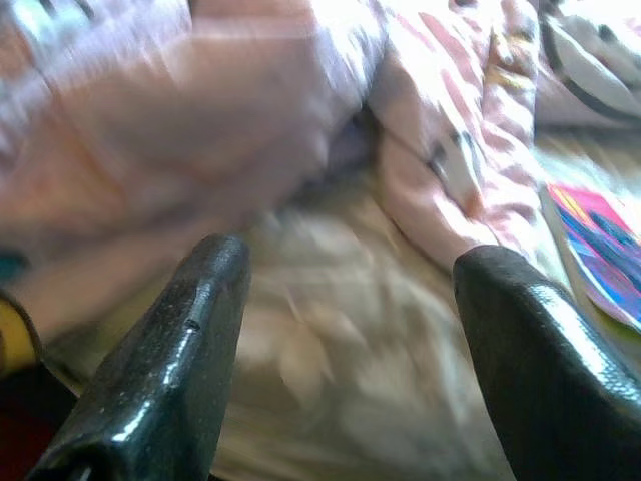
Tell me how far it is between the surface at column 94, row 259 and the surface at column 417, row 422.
21 centimeters
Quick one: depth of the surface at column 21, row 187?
22 centimeters
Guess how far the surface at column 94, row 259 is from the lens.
23 centimeters
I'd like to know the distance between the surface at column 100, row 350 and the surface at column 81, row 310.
4 centimeters
